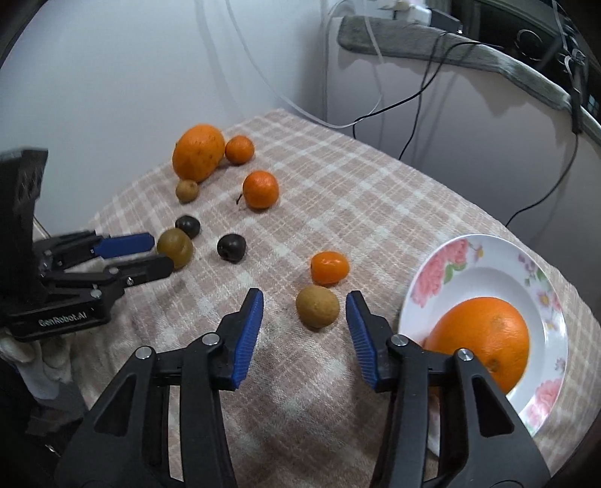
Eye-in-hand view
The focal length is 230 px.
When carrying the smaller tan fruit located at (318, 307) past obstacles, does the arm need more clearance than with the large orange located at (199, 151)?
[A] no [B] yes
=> A
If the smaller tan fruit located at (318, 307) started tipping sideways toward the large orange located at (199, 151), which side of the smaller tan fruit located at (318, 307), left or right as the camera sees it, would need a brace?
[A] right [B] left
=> B
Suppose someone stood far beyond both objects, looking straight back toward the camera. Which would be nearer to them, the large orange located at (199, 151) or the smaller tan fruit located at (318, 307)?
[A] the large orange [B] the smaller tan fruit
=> A
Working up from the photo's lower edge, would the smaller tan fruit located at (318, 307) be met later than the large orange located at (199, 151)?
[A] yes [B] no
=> B
